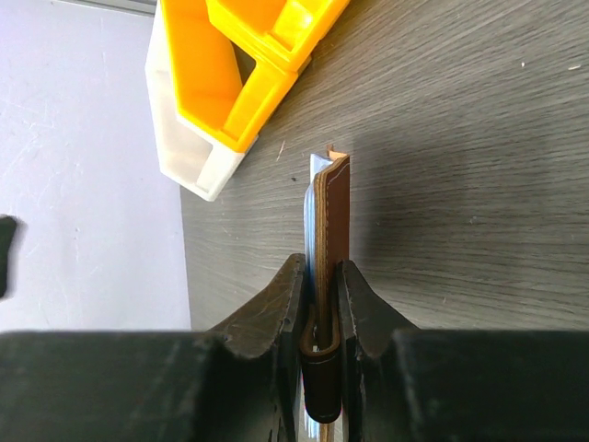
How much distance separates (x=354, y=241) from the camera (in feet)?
0.911

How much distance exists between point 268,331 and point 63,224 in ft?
2.504

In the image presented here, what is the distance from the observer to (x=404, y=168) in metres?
0.229

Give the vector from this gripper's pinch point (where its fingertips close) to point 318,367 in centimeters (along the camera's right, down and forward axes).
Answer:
(-0.4, 2.1, -4.6)

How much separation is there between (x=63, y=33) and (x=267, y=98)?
610mm

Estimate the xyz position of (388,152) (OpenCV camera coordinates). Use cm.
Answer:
(5.8, -4.2, 24.0)

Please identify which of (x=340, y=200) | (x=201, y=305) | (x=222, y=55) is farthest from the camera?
(x=201, y=305)

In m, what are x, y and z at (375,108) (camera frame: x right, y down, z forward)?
(0.052, -0.071, 0.247)

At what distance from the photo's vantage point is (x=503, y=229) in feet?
0.571

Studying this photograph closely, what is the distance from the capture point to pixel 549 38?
0.150 m

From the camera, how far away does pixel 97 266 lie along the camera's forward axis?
0.756 m

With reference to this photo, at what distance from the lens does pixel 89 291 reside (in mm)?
752

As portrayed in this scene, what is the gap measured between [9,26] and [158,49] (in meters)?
0.404

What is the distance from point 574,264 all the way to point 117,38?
83.4 cm

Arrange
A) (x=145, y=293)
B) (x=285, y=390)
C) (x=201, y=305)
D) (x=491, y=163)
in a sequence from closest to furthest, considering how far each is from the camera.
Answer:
(x=285, y=390), (x=491, y=163), (x=201, y=305), (x=145, y=293)

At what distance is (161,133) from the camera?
472mm

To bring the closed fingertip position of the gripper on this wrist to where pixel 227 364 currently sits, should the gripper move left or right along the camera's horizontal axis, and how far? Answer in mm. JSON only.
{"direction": "left", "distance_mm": 17}

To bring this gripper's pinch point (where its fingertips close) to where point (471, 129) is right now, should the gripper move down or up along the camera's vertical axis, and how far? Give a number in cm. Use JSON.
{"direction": "up", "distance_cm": 6.2}

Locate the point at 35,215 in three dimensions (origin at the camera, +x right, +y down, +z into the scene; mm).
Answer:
(-438, -9, 713)

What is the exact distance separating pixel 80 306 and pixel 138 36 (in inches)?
20.13

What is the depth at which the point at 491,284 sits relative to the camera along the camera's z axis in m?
0.181

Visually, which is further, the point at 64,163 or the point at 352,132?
the point at 64,163

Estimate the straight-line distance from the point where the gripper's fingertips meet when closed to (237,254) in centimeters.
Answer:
35.7

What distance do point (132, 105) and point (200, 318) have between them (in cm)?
41.8

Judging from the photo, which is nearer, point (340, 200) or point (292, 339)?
point (292, 339)

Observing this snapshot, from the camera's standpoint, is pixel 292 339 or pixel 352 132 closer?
pixel 292 339

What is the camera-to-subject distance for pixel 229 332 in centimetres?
8.0
